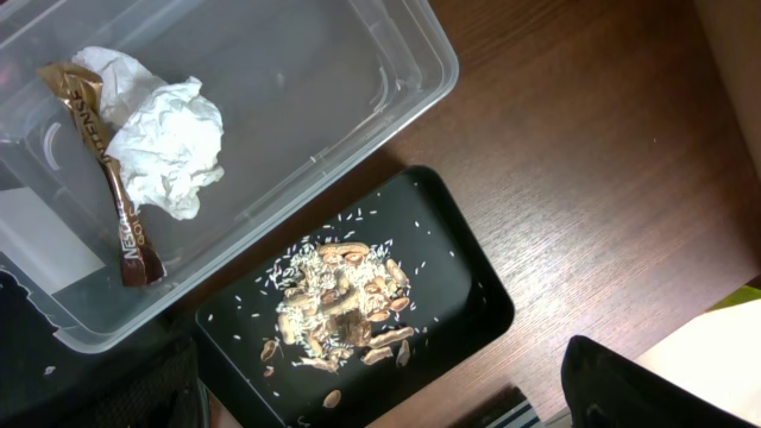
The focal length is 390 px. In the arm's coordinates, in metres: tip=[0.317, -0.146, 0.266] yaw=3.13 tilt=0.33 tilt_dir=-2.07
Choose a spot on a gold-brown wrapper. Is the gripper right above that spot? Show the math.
Gold-brown wrapper: pixel (75, 83)
Where the gripper would land: (332, 208)
Offset right in the image ≈ -0.181 m
Offset up in the image ≈ 0.099 m
Image right, in the arm's axes = (cos(yaw), sin(yaw)) = (cos(3.13), sin(3.13)) = (-1.000, 0.012)
Image up, in the arm's axes = (-sin(yaw), cos(yaw)) = (-0.012, -1.000)
Move = offset right * image right + offset up * image up = -0.181 * (-1.000, 0.012) + 0.099 * (-0.012, -1.000) = (0.180, -0.101) m
Target = tip + move = (0.317, -0.146) + (0.180, -0.101) = (0.497, -0.247) m
Distance to move = sqrt(0.180^2 + (-0.101)^2) = 0.206 m
Lined up (within 0.02 m)? 0.206 >= 0.02, so no
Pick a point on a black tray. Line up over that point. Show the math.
Black tray: pixel (458, 295)
Where the gripper would land: (332, 208)
Offset right in the image ≈ 0.128 m
Offset up in the image ≈ -0.093 m
Image right, in the arm's axes = (cos(yaw), sin(yaw)) = (cos(3.13), sin(3.13)) = (-1.000, 0.012)
Image up, in the arm's axes = (-sin(yaw), cos(yaw)) = (-0.012, -1.000)
Move = offset right * image right + offset up * image up = 0.128 * (-1.000, 0.012) + (-0.093) * (-0.012, -1.000) = (-0.127, 0.095) m
Target = tip + move = (0.317, -0.146) + (-0.127, 0.095) = (0.190, -0.051) m
Distance to move = sqrt((-0.127)^2 + 0.095^2) = 0.159 m
Lined up already (within 0.02 m)? 0.159 >= 0.02, so no
